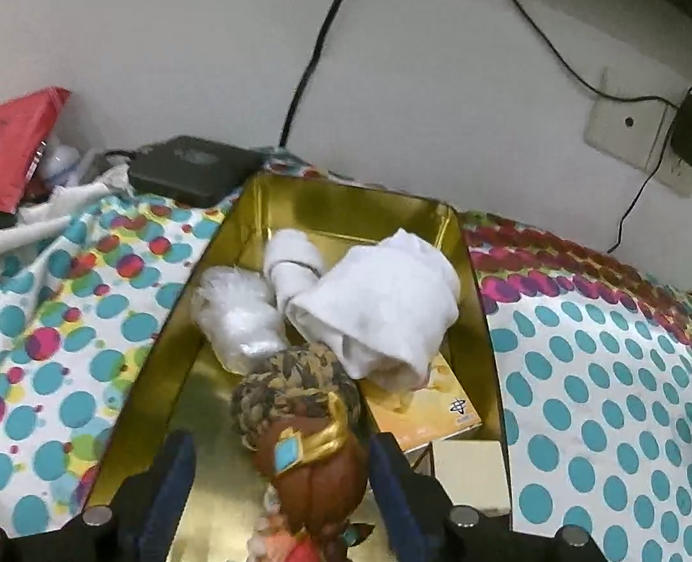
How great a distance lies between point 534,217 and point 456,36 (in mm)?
210

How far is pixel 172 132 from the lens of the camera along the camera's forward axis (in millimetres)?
409

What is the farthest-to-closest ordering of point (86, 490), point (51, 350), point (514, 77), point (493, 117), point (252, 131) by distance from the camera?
point (252, 131)
point (493, 117)
point (514, 77)
point (51, 350)
point (86, 490)

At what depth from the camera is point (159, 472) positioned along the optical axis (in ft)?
0.261

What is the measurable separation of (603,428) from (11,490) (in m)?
0.370

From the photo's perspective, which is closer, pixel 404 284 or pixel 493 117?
pixel 404 284

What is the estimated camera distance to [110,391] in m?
0.188

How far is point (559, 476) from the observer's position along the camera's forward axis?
7.54 inches

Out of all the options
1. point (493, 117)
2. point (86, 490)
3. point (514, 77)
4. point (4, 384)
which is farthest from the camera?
point (493, 117)

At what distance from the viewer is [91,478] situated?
5.86 inches

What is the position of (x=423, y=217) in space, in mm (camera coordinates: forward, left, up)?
(297, -60, 49)

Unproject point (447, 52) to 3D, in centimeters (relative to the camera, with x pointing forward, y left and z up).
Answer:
(32.0, -10.3, 21.6)

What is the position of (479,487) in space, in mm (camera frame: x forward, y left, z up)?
(114, -47, -66)

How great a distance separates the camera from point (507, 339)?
27.0 centimetres

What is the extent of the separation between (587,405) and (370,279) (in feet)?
0.642

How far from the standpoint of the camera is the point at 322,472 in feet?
0.361

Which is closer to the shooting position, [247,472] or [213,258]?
[247,472]

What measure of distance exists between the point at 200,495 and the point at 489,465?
5.00 inches

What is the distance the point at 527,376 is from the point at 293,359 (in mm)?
174

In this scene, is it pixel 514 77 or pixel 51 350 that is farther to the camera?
pixel 514 77

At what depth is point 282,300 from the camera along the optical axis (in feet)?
0.657

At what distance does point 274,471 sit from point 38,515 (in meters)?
0.139

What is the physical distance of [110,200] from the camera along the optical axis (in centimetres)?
31.8
